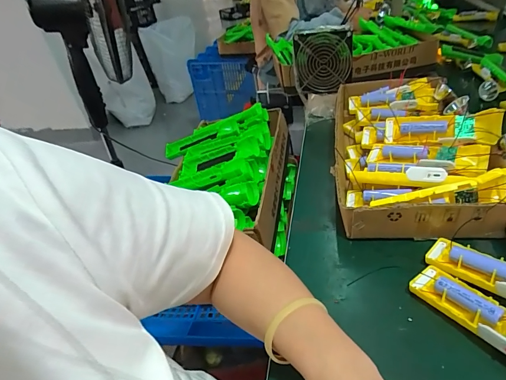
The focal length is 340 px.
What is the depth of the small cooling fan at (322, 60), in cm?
70.3
